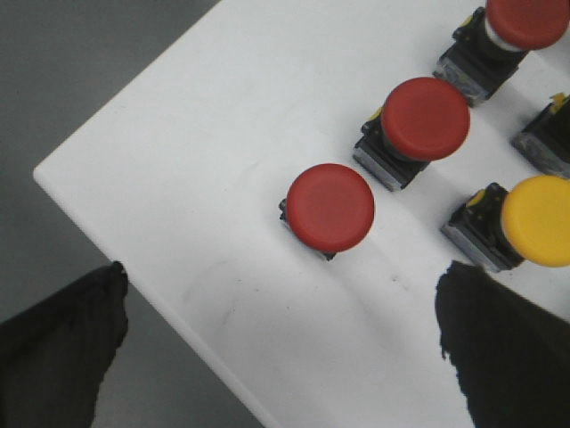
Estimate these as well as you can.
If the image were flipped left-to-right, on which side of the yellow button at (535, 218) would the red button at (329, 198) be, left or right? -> right
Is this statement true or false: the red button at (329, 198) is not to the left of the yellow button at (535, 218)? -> false
